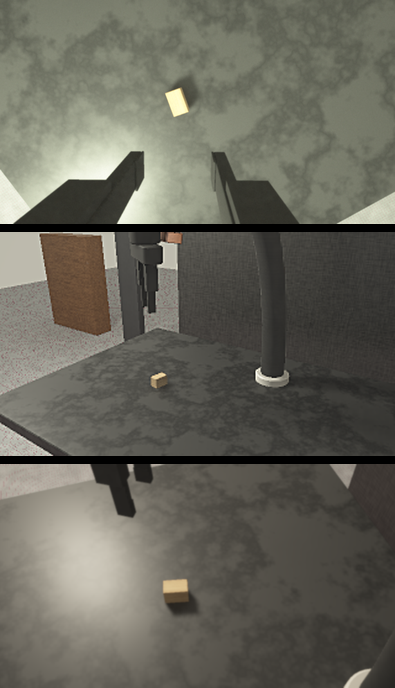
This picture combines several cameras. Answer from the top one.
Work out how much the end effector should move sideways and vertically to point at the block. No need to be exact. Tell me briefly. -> 0.01 metres to the left and 0.02 metres up, roughly.
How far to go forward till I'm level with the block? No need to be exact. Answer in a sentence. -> It's 0.19 metres.
